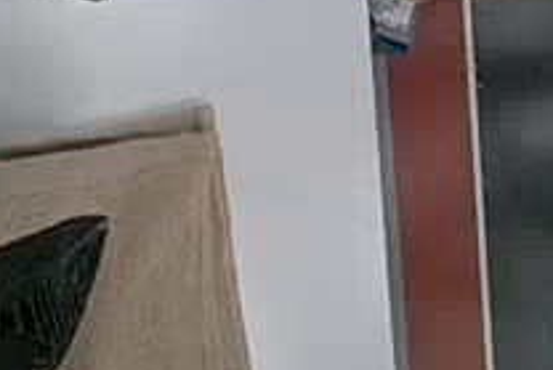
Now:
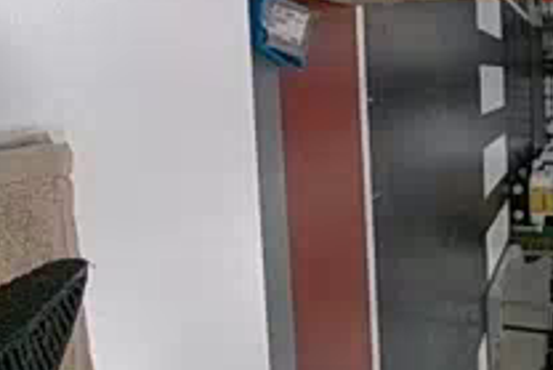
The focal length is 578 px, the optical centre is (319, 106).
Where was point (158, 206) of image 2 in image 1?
[291, 173]
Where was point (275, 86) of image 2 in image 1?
[383, 74]
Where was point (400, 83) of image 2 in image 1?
[510, 68]
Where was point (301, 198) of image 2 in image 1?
[410, 184]
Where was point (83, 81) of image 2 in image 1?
[229, 62]
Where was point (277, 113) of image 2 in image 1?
[385, 100]
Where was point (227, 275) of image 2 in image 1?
[351, 239]
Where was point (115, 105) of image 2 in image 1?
[255, 83]
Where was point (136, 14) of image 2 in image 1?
[270, 2]
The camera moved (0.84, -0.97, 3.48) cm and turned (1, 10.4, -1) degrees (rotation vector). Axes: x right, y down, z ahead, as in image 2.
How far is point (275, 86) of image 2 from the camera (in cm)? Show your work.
Same point in image 1: (383, 74)
Lens distortion: small
Corrected for the turn = (383, 74) rotated by (-1, -10.4, 1) degrees = (278, 84)
Disparity in x = 278 − 275 = 3 px, too small to triangulate
Estimated depth ≈ 220.2 cm
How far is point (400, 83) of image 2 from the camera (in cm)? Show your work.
Same point in image 1: (510, 68)
Lens distortion: small
Corrected for the turn = (510, 68) rotated by (-1, -10.4, 1) degrees = (399, 82)
Disparity in x = 399 − 400 = -1 px, too small to triangulate
Estimated depth ≈ 368.3 cm
